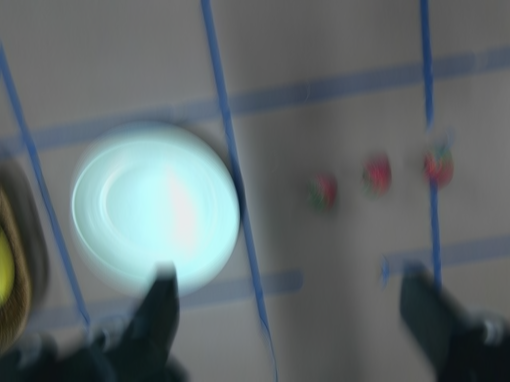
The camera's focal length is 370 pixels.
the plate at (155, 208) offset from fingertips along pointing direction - 12 in
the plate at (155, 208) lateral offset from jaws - 6 in to the left
